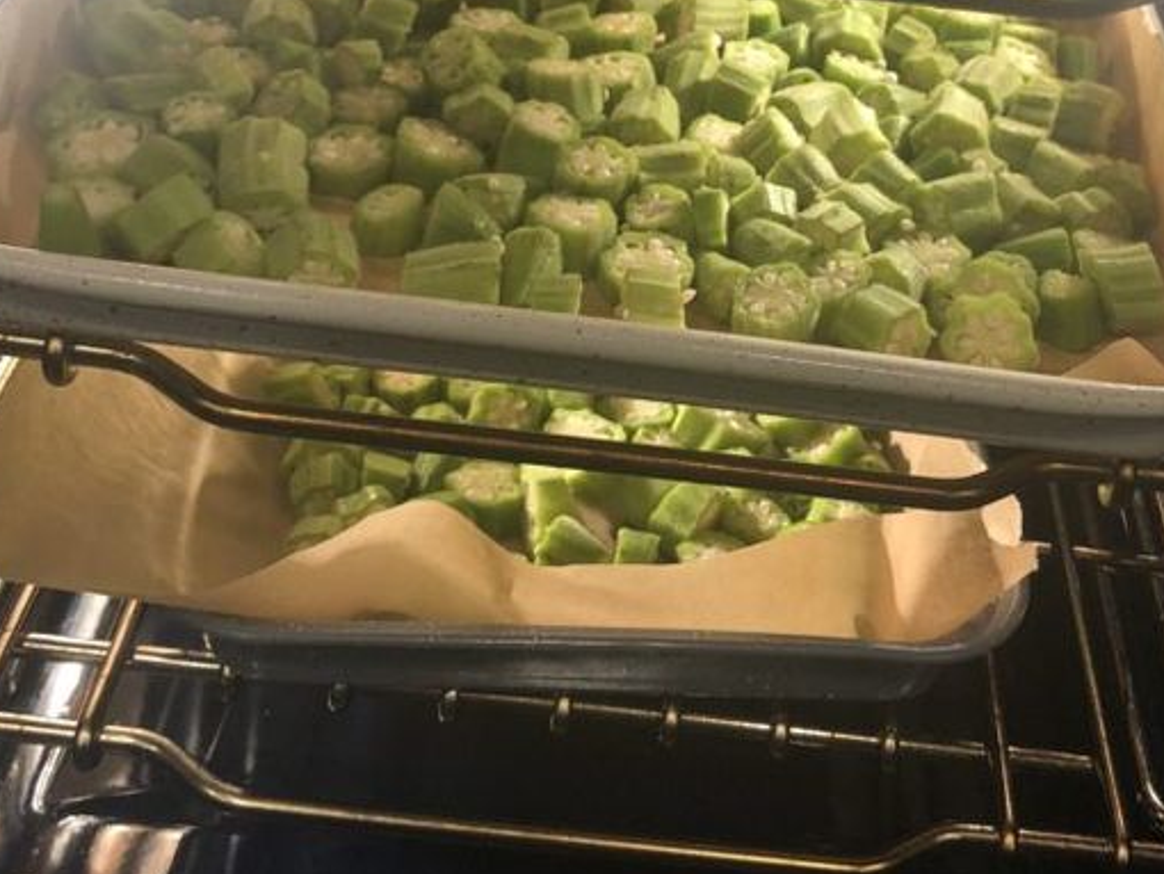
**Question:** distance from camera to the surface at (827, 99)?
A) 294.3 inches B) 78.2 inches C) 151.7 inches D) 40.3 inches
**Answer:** D

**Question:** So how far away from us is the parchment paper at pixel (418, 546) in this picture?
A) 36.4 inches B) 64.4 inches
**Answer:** A

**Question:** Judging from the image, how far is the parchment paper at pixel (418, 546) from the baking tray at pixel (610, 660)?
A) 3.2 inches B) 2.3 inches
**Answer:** A

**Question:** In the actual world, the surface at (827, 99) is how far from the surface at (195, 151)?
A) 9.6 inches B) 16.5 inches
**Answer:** A

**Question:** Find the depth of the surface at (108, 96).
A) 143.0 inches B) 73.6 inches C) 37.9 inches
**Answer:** C

